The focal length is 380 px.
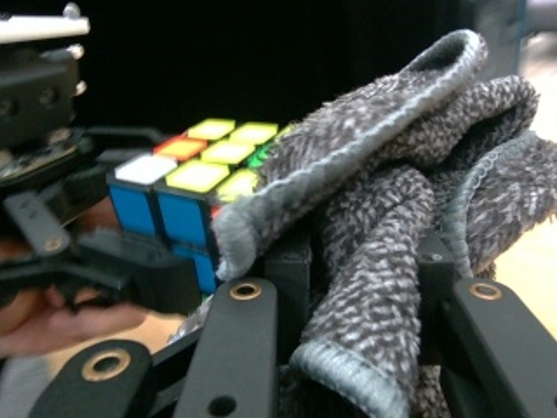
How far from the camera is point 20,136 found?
16.0 cm

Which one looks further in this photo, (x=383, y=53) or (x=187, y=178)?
(x=383, y=53)

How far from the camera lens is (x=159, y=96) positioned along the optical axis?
969 millimetres

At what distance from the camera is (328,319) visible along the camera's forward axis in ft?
0.217

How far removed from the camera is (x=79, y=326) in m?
0.210

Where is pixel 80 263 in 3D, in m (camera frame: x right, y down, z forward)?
(-0.064, 0.018, 0.128)

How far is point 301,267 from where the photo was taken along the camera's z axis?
74 mm

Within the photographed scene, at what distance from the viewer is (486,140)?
9.0 cm

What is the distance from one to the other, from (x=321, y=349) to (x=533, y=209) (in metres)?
0.060

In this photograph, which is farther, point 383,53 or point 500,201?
point 383,53

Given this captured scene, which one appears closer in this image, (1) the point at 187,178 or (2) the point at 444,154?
(2) the point at 444,154

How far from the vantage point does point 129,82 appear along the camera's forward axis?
0.907 metres

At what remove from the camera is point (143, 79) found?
0.925 meters

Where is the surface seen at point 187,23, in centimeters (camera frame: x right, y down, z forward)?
(-22.4, -46.0, 95.7)

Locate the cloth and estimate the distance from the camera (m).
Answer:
(415, 209), 0.079 m

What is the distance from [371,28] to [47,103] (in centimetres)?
135.1

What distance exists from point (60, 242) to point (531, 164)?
14.0 cm

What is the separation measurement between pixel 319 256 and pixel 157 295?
2.38 inches
